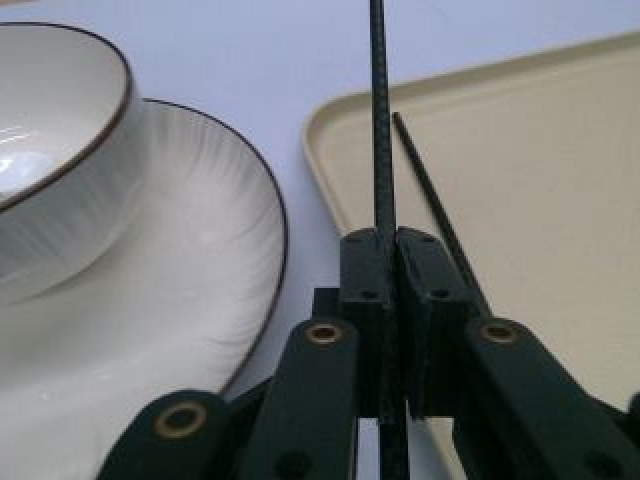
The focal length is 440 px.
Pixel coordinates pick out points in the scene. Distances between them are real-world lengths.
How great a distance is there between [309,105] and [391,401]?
20.6 cm

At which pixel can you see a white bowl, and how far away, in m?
(17,161), 0.188 m

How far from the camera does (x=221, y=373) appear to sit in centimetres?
14.5

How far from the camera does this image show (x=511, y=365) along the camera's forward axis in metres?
0.062

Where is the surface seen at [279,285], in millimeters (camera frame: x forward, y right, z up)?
(148, -14, -15)

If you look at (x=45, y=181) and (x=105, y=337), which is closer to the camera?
(x=45, y=181)

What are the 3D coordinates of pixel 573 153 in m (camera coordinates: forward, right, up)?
(0.221, 0.133, 0.046)

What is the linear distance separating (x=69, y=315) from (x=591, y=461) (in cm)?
18.1

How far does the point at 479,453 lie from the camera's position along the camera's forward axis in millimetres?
67

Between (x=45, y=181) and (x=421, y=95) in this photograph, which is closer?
(x=45, y=181)

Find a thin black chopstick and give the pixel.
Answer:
(381,121)

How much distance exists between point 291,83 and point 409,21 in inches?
4.32

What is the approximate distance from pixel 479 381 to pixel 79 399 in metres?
0.144

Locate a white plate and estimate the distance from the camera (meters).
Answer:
[189,251], 0.188 meters

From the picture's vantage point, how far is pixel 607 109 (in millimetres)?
242

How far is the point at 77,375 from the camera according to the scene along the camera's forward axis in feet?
0.524

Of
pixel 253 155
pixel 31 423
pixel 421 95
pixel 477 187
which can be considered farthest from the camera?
pixel 421 95

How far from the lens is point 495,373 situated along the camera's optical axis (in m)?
0.061

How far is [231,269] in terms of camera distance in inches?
7.09

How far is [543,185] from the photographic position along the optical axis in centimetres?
20.9
